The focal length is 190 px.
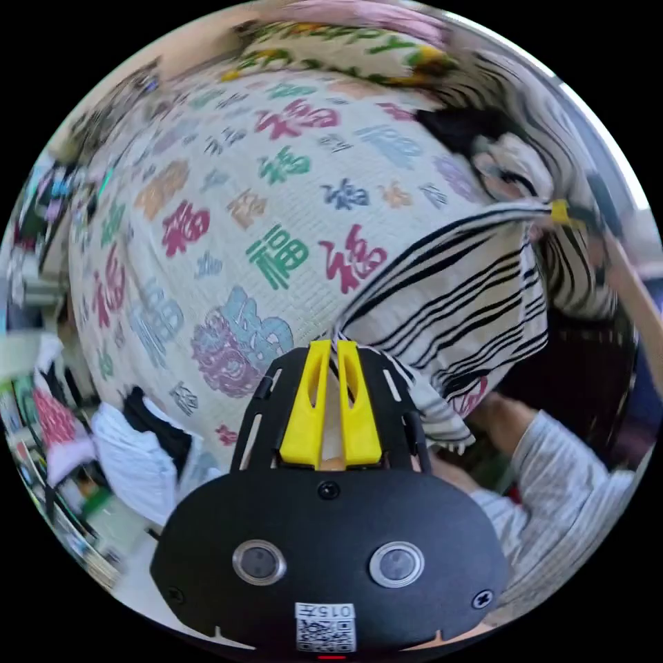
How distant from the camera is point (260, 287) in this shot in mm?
332

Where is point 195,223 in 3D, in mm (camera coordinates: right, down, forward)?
(-307, -251, 309)

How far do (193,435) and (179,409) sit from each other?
2.66 inches

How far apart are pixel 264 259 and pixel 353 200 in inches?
8.23

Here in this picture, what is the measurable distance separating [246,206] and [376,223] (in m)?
0.263

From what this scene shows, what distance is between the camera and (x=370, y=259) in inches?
13.40

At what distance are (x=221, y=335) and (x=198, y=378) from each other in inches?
4.39

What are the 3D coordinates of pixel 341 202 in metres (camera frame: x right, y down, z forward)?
(0.010, -0.267, 0.327)

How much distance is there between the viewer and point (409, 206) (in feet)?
1.109

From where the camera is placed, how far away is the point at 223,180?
0.304 m

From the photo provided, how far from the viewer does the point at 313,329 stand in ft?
1.131

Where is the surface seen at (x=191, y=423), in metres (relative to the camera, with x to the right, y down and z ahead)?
(-0.332, 0.193, 0.347)

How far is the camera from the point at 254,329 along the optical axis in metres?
0.340

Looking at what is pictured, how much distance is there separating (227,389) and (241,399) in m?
0.035

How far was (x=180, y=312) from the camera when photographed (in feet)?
1.069

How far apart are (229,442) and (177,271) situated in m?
0.389

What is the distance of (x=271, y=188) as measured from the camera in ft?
1.022

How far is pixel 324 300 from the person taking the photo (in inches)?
13.45
